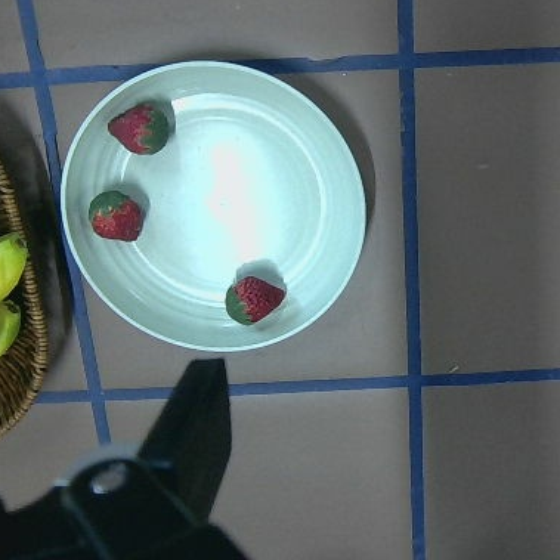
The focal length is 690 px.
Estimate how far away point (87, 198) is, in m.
0.455
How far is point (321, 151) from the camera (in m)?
0.452
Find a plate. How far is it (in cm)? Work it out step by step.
Pixel: (256, 175)
Opposite edges: (67, 155), (358, 259)
Apparent size = sqrt((358 - 67)**2 + (259 - 155)**2) = 309 px
True size ~ 19.8 cm
Distance = focal length * true size / apparent size = 690 * 19.8 / 309 = 44.2 cm
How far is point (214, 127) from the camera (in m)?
0.453
